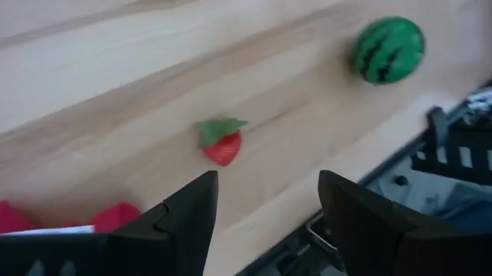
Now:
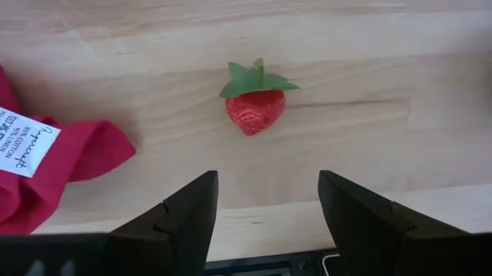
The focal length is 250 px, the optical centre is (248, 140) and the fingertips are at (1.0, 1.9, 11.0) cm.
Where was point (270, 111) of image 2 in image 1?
[237, 143]
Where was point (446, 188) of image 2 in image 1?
[351, 144]
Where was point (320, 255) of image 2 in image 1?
[305, 224]
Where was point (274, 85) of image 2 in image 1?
[234, 126]
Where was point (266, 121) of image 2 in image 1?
[236, 151]
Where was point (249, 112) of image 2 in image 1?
[225, 149]
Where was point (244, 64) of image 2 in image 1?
[202, 119]
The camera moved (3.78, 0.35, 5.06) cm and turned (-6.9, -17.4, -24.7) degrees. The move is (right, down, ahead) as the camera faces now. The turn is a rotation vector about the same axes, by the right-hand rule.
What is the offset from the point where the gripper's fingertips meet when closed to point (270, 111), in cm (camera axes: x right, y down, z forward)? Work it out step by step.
In image 1: (237, 143)
Lens distortion: small
Without the rotation = (237, 143) rotated by (6.9, 17.4, 24.7) degrees = (319, 125)
Shift in x = 319 - 270 = 49 px
Pixels from centre = 319 - 248 = 71 px
Depth = (focal length * move right - pixels from centre * move ahead) / shift = (250 * 3.78 - 71 * 5.06) / 49 = (945 - 359.26) / 49 = 585.74 / 49 = 12.0 cm
Right of the camera = (x - centre x) * depth / focal length = (270 - 248) * 12.0 / 250 = 1.1 cm
Down from the camera = (y - centre y) * depth / focal length = (111 - 140) * 12.0 / 250 = -1.4 cm
Offset = (right, down, depth) - fingertips = (1.1, -1.4, 12.0) - (1.0, 1.9, 11.0) = (0.1, -3.3, 1.0) cm
Between the fingers? no
